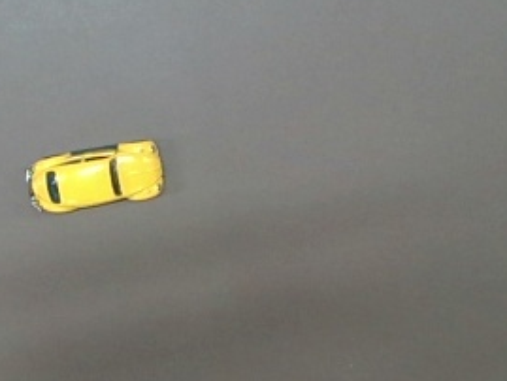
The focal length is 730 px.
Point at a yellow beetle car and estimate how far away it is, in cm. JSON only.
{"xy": [85, 178], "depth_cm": 57.8}
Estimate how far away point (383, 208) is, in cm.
61.5
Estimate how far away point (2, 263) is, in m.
0.619
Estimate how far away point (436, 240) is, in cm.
62.1
